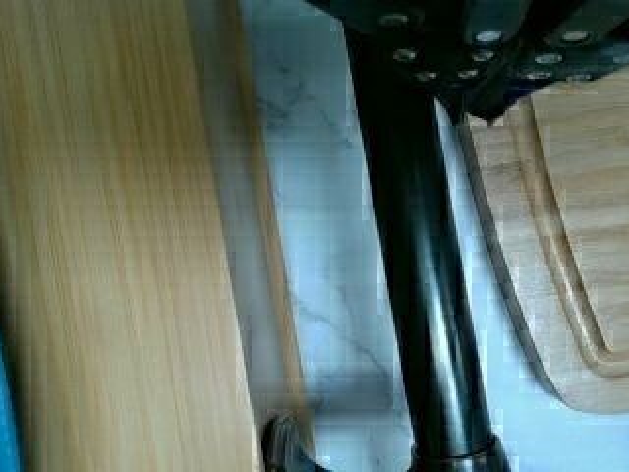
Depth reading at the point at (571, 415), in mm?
Its depth is about 232 millimeters.
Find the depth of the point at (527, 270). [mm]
About 222 millimeters.
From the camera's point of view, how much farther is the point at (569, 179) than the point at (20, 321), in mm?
104 millimeters, approximately.
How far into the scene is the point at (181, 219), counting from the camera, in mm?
The depth is 117 millimeters.
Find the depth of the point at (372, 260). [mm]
Its depth is about 237 millimeters.
